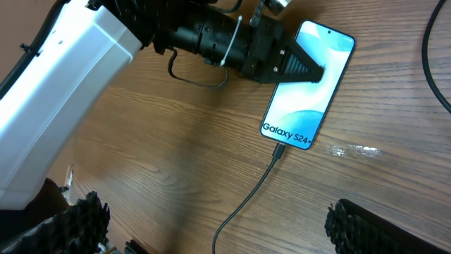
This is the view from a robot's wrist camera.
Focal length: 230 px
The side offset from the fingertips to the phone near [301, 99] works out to 0.109 m right.
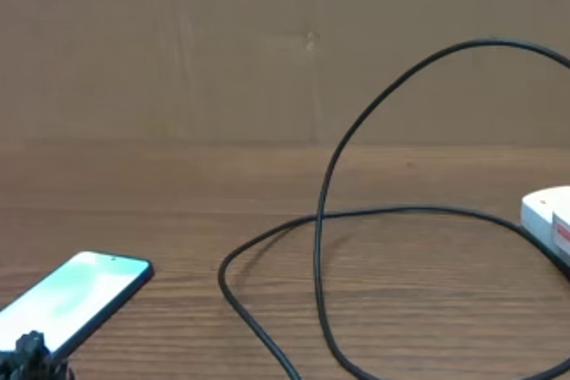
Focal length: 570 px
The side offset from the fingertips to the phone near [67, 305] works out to 0.206 m left.
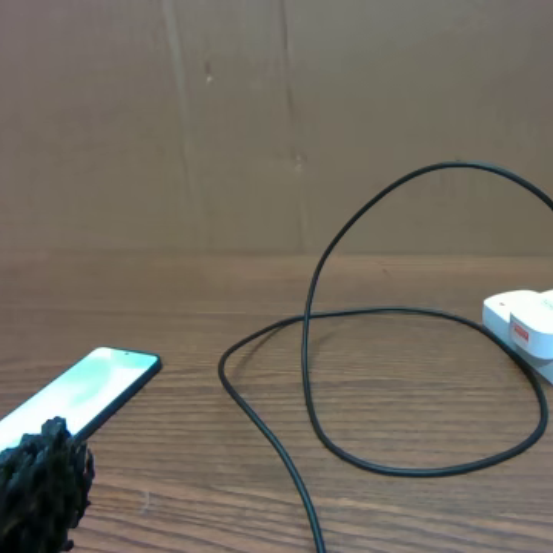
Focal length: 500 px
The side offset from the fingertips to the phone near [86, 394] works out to 0.206 m left.
